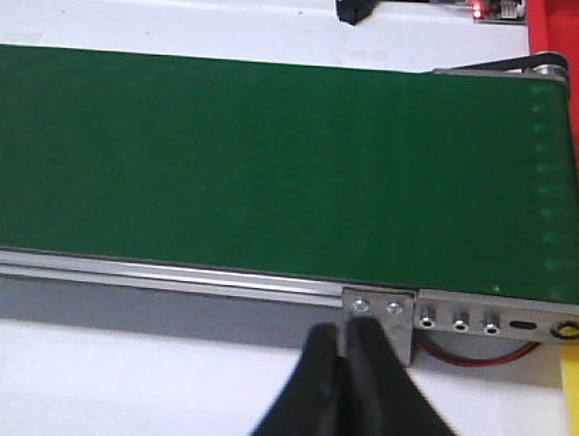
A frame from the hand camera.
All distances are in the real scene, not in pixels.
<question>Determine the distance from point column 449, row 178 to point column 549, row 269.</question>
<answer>About 67 mm, straight-line.</answer>
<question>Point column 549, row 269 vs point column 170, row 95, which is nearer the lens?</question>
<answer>The closer one is point column 549, row 269.</answer>
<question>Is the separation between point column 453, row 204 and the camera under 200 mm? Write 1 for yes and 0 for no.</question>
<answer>0</answer>
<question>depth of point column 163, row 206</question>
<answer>Close to 339 mm.</answer>
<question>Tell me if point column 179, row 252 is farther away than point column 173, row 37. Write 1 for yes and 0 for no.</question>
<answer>0</answer>
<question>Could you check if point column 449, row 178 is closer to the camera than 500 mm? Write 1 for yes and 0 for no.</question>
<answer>1</answer>
